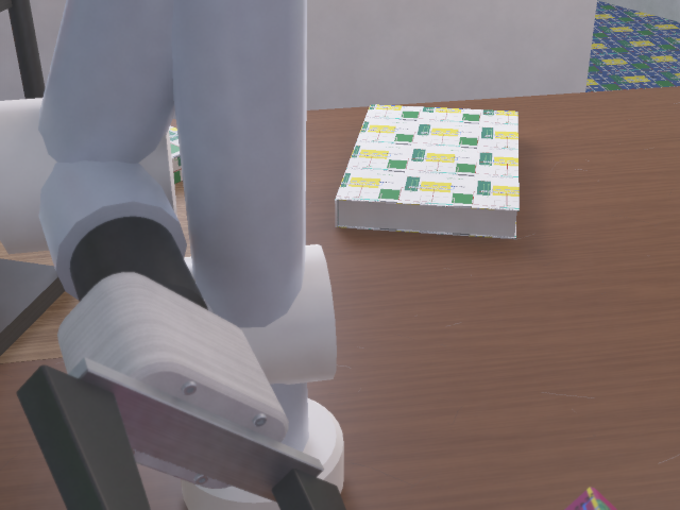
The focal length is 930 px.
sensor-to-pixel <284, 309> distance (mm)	446
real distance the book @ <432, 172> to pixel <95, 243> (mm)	514
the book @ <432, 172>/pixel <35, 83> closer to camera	pixel <35, 83>
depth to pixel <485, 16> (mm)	1362
